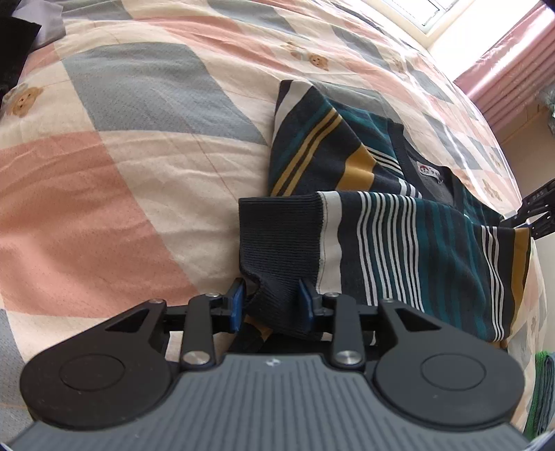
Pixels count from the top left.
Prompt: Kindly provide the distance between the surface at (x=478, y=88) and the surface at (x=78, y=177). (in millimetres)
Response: 1930 millimetres

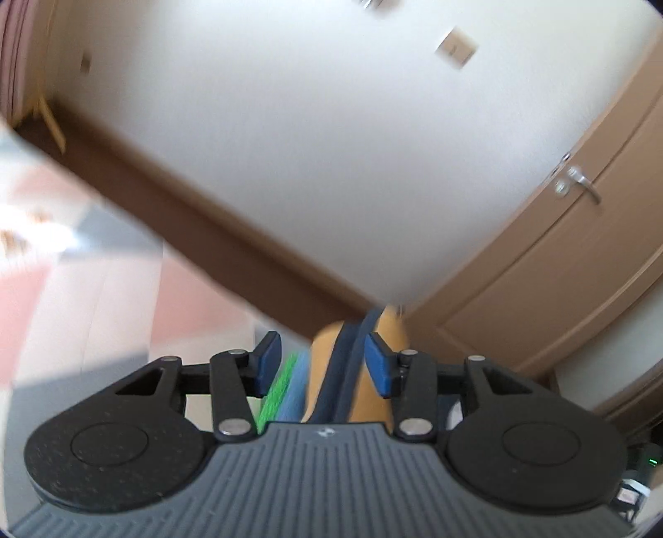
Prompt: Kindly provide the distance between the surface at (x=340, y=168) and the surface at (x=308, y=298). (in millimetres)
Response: 544 millimetres

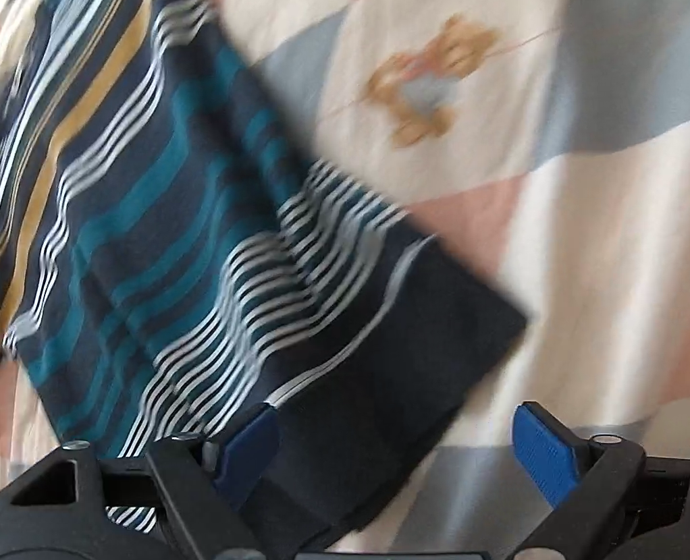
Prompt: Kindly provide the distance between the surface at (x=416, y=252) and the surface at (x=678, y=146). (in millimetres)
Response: 134 millimetres

